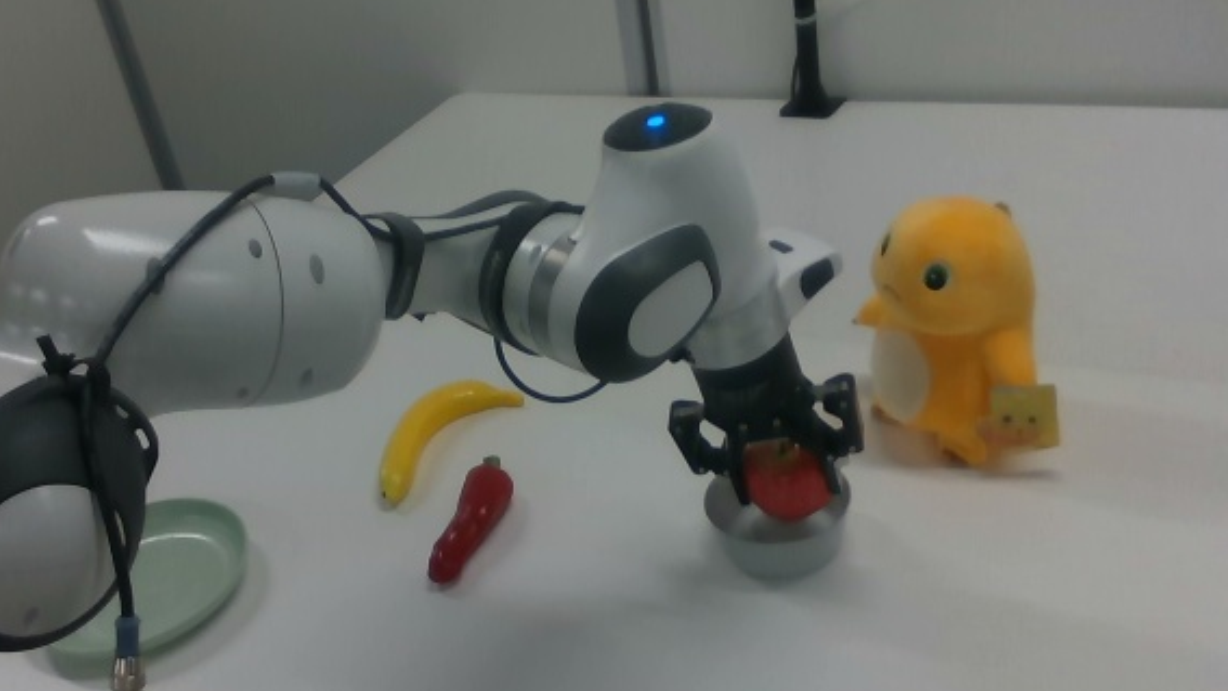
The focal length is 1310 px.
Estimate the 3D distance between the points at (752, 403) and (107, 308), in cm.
48.7
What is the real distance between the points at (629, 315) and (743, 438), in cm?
23.2
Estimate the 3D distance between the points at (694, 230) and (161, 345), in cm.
35.0
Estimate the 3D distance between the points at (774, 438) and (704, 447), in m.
0.065
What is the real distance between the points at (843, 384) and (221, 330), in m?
0.502
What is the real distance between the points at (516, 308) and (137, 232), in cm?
28.6
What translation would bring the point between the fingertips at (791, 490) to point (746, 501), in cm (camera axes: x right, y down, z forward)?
-3.6, 0.9, 0.1
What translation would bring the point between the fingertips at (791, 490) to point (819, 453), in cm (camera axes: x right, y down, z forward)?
1.1, -3.2, -5.1
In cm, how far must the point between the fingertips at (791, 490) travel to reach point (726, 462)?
6.6
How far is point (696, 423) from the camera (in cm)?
99.5
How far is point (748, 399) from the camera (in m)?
0.924
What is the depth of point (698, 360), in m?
0.902
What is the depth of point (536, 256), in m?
0.820
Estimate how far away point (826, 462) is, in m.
0.991
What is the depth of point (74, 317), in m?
0.582
